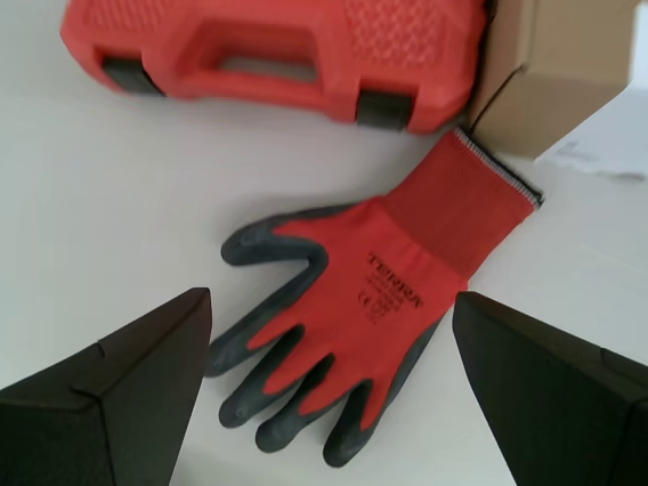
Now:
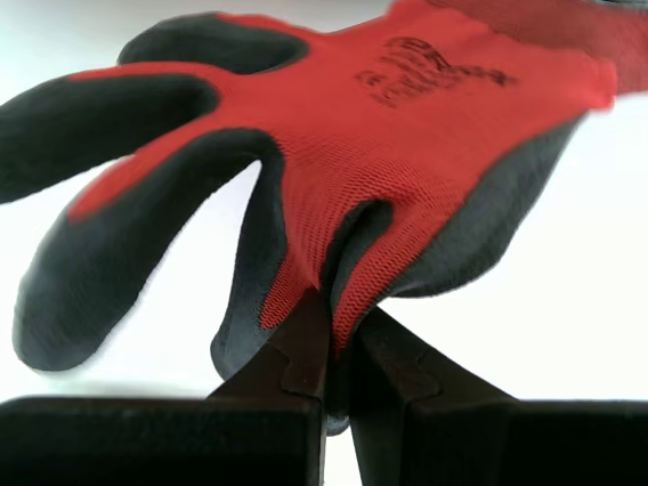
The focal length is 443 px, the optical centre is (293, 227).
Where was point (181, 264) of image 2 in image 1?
hidden
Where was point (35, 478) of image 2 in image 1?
on the gripper
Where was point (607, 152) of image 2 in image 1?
[558, 274]
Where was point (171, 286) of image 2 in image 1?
hidden
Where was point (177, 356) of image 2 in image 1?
hidden
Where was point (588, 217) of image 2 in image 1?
hidden
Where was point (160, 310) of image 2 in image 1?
hidden
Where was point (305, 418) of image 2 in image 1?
on the gripper
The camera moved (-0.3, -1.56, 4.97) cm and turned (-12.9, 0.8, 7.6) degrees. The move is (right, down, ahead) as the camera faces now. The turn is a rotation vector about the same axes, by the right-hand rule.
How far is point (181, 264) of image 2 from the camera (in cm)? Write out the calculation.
In image 1: hidden, so can't triangulate
Estimated depth ≈ 27.6 cm
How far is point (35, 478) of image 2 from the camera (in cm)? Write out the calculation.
In image 1: it moves with the camera, so can't triangulate
Estimated depth ≈ 3.6 cm
